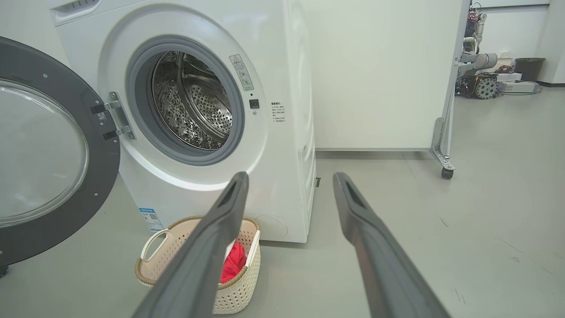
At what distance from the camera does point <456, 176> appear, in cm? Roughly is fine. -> about 95 centimetres
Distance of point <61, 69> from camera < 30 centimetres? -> no
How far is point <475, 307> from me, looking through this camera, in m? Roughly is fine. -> about 0.48 metres
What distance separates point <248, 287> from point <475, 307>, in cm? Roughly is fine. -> about 54 centimetres
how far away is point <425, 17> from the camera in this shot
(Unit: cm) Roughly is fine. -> about 82 centimetres
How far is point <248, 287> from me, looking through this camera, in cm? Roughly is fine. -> about 52 centimetres
